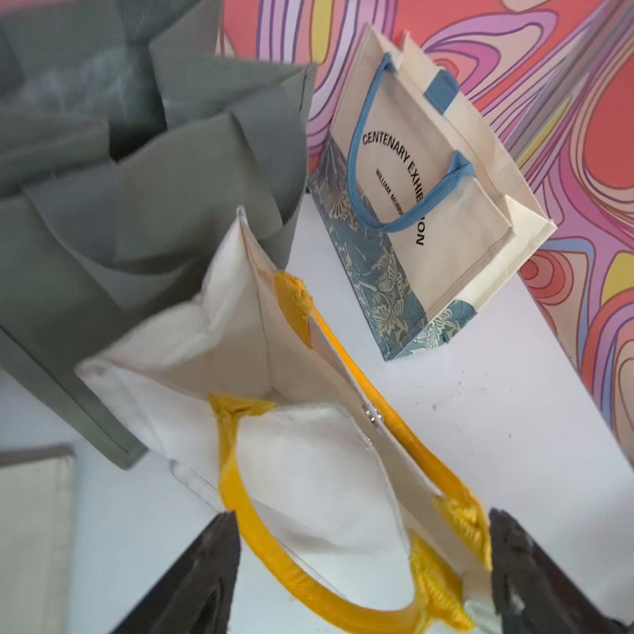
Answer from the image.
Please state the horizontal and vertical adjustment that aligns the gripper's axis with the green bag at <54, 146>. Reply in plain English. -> To center the green bag at <54, 146> on the tool axis, the gripper moves 14.4 cm to the left and 7.9 cm up.
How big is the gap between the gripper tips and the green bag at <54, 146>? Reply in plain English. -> The distance separating the green bag at <54, 146> from the fingertips is 20.9 cm.
